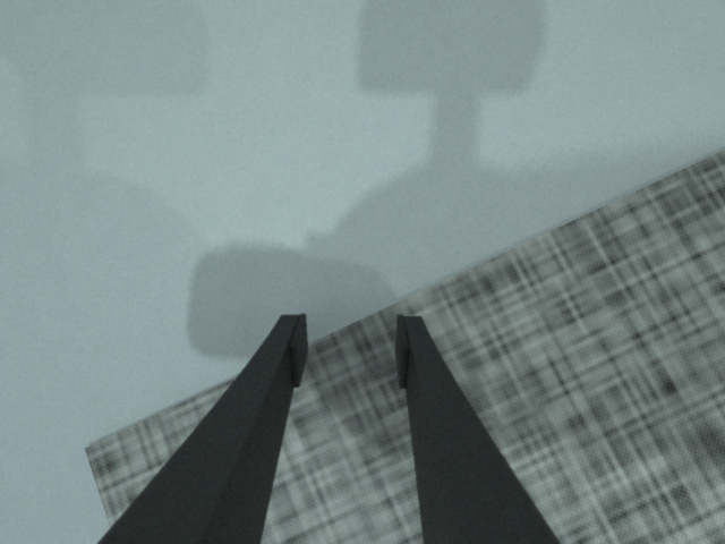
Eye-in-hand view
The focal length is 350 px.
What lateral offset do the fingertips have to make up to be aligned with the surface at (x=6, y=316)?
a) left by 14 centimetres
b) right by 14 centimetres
a
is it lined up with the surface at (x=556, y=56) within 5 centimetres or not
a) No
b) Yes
a
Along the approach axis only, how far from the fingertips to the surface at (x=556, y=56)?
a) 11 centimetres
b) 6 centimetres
b
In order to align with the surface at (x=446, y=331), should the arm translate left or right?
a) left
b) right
b
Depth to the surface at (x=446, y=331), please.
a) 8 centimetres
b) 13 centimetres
b
